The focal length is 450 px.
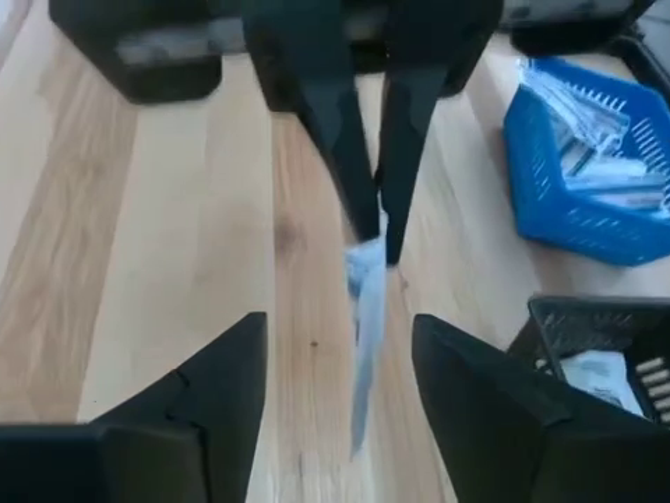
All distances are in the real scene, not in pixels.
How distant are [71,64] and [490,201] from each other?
1.004 feet

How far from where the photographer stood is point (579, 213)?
291mm

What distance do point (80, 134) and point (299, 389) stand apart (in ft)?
0.652

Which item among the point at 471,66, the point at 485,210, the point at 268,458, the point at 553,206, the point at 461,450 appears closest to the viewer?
the point at 461,450

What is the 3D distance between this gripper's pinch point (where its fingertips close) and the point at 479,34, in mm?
97

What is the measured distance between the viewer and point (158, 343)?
208 mm

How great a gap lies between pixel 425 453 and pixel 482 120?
27.9 cm

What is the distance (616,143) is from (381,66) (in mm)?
301

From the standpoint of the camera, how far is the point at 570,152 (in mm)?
352

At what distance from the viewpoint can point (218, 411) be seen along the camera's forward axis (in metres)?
0.063

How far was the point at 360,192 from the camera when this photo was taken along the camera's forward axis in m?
0.132

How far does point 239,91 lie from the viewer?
0.324 meters

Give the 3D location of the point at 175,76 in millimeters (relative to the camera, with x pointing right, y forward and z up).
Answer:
(-64, 176, 70)

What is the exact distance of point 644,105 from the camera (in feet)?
1.234

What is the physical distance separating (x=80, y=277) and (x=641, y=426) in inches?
8.89

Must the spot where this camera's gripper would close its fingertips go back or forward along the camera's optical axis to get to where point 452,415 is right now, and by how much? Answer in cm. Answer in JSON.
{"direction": "back", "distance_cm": 2.4}

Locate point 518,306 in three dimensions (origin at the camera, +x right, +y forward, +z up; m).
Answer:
(0.111, 0.286, -0.034)

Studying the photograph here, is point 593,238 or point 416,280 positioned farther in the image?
point 593,238

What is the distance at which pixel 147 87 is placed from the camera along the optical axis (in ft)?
0.572

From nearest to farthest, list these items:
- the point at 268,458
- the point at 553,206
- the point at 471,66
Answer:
the point at 471,66 → the point at 268,458 → the point at 553,206

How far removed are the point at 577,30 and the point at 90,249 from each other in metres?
0.234

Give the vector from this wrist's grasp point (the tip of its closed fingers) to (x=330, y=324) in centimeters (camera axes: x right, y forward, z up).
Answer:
(-0.4, 13.1, -2.0)

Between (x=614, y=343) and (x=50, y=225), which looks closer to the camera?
(x=50, y=225)

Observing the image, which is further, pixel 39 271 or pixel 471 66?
pixel 39 271

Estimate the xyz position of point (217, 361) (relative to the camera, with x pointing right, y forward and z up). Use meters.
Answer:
(-0.021, 0.077, -0.019)

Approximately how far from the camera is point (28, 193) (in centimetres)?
23.0

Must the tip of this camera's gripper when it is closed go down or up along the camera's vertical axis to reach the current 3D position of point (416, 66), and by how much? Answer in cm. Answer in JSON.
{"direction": "up", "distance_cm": 7.3}
